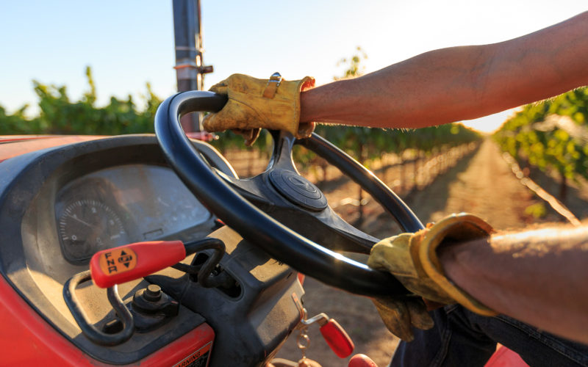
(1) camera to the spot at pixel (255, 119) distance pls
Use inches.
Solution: The camera is 30.6 inches from the spot at pixel (255, 119).
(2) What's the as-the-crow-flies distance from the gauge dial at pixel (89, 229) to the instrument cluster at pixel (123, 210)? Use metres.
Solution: About 0.071 metres, straight-line.
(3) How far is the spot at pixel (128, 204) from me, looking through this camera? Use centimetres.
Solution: Approximately 84.4 centimetres.
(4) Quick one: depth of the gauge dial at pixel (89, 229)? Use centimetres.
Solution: Maybe 77.6 centimetres.
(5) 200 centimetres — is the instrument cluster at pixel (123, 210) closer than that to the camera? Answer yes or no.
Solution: Yes.
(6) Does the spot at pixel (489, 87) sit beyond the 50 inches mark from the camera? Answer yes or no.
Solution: No.
